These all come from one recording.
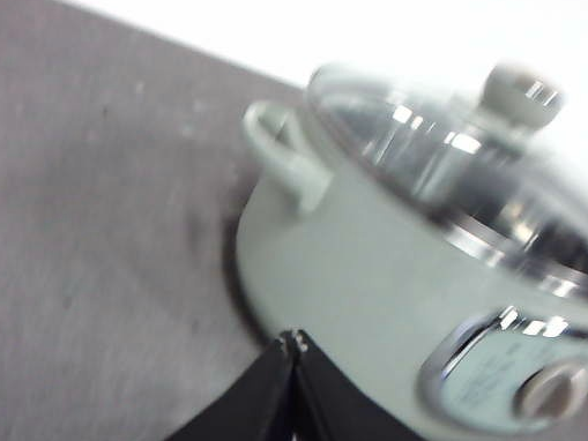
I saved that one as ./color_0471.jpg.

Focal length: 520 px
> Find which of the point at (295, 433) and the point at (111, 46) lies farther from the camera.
the point at (111, 46)
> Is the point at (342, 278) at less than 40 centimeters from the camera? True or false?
true
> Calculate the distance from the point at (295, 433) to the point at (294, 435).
0.4 centimeters
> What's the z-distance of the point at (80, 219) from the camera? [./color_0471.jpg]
35.5 centimeters
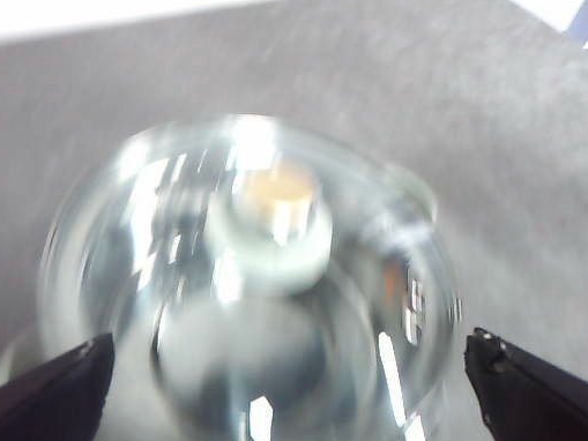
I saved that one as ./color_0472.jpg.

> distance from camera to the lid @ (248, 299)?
44.2 centimeters
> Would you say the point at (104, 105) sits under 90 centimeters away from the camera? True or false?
true
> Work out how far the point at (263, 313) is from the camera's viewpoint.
43.7 centimeters
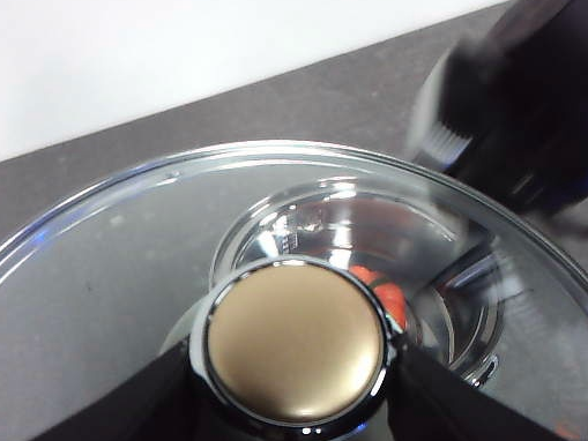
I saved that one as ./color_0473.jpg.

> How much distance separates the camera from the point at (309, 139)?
79.2 centimeters
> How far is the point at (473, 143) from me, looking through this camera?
26.6 centimeters
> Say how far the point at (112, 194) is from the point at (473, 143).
17.5 centimeters
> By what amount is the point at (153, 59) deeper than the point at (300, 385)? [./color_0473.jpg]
69.4 centimeters
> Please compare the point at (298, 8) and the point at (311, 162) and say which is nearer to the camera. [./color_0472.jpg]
the point at (311, 162)
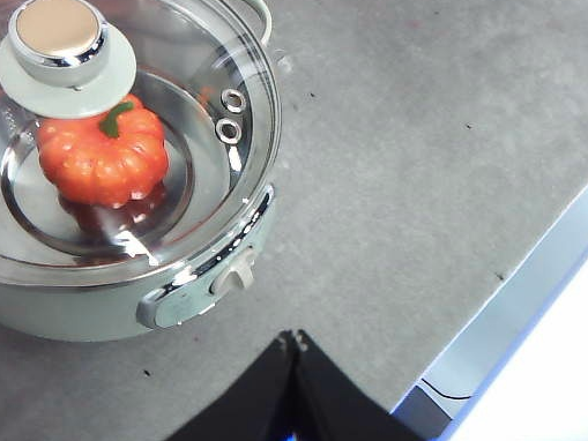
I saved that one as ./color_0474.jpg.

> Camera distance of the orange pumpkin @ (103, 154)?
33.8 centimeters
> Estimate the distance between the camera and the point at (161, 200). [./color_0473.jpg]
20.2 centimeters
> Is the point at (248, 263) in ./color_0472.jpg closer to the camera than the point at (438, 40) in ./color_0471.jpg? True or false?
true
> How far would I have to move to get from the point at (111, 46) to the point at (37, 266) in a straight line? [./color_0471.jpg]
40.9 centimeters
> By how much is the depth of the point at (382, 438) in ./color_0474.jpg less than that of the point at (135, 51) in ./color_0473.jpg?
69.2 centimeters
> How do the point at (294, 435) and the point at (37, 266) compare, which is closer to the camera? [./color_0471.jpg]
the point at (294, 435)
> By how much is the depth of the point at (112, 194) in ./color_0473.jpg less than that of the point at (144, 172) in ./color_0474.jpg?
15.6 centimeters
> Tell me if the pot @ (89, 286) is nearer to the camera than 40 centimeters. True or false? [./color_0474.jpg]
true
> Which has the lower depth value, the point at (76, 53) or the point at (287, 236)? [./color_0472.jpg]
the point at (287, 236)
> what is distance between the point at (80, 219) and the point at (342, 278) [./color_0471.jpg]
19.3 centimeters
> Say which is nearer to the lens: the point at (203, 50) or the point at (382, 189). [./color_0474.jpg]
the point at (203, 50)
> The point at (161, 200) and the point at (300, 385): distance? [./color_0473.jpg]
12.3 centimeters
